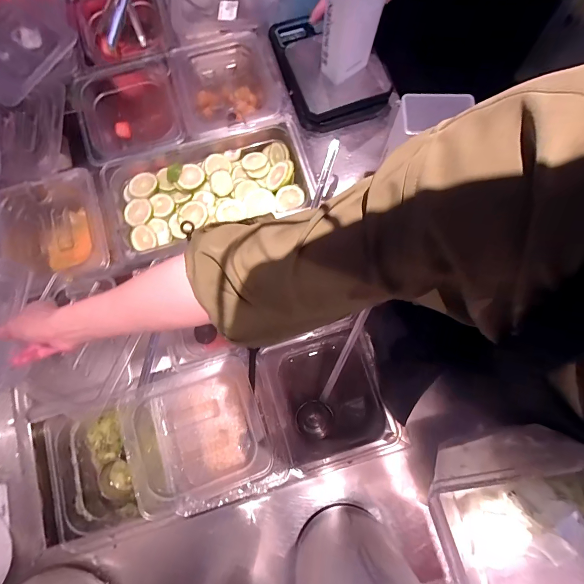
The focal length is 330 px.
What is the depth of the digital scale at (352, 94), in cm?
53.8
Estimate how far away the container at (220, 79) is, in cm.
57.9
